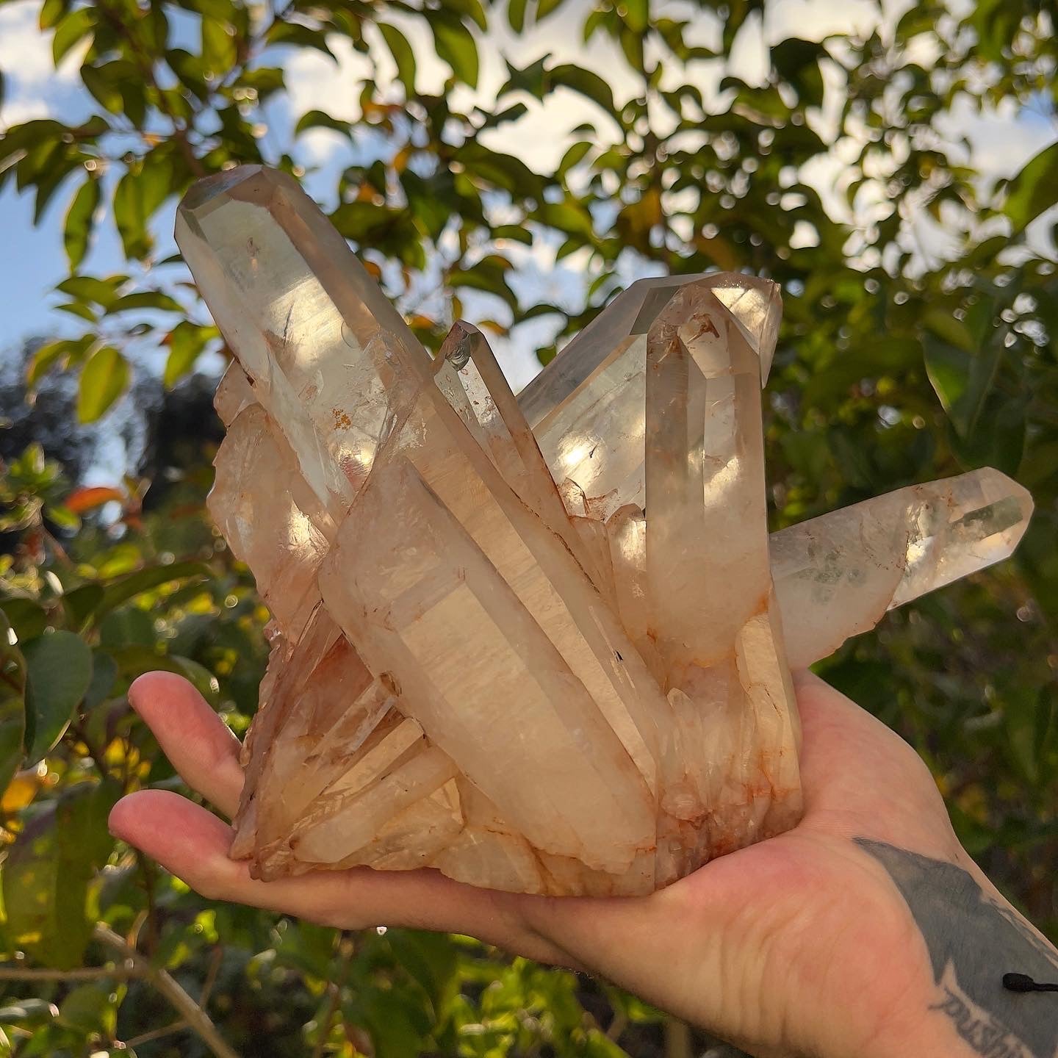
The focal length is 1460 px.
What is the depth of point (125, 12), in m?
0.750
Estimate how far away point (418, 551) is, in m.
0.467
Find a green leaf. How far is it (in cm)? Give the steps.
Location: (53, 688)
Edges: (31, 766), (66, 632)
Size in the image = √((66 − 31)² + (766 − 632)²) = 138 px
Physical size ≈ 5.0 cm
Distance = focal length × physical size ÷ size in the image = 1460 × 5.0 ÷ 138 = 52.9 cm
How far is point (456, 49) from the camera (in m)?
0.761
